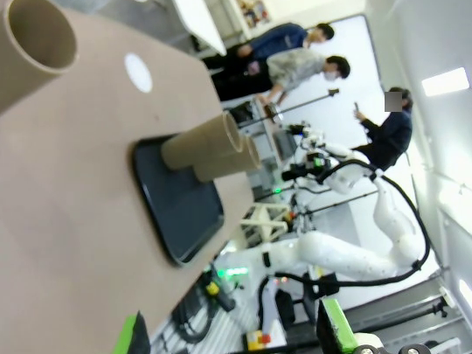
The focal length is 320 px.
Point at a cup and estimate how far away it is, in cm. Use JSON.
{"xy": [215, 139], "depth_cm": 62.1}
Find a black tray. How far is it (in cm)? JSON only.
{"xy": [185, 209], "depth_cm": 70.6}
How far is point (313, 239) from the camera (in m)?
1.01
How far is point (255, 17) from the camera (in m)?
4.31
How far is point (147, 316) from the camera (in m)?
0.48
